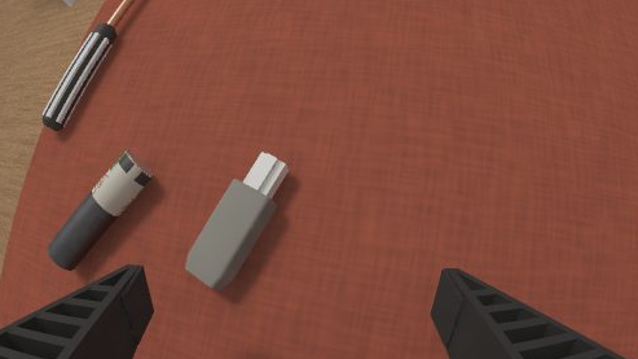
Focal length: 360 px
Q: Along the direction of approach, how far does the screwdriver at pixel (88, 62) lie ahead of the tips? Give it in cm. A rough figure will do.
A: 12 centimeters
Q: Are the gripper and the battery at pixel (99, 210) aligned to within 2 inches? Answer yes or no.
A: No
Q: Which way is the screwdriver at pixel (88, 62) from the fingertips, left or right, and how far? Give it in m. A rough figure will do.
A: Left by 0.13 meters
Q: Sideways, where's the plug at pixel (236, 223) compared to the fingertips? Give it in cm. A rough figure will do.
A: Left by 2 centimeters
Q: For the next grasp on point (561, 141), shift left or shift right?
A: Right
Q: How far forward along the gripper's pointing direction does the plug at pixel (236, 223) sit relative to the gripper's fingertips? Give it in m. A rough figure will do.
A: 0.04 meters
